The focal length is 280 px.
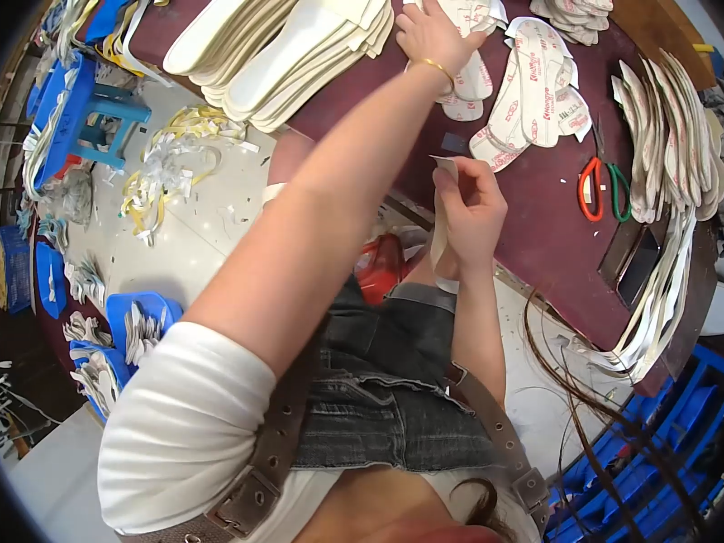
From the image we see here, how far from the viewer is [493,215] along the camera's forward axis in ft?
0.809

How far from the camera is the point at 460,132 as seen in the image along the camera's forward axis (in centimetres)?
32.0

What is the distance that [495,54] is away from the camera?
0.280m

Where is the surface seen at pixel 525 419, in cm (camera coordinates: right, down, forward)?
(86.6, 81.1, 115.3)

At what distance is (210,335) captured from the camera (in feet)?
0.378

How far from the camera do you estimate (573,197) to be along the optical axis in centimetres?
31.8

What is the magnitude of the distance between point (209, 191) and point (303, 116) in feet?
3.033

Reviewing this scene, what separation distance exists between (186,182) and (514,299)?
1535 mm

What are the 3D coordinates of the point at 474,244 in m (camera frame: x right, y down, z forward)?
(0.114, -0.027, 0.264)

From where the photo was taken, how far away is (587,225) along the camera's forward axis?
323 mm

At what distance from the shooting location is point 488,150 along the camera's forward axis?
0.312 m

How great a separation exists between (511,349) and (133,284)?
1.932 metres

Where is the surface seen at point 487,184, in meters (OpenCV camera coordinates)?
(0.120, -0.083, 0.238)

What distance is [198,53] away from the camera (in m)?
0.184

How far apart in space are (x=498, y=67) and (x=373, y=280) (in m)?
0.446

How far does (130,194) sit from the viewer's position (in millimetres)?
985
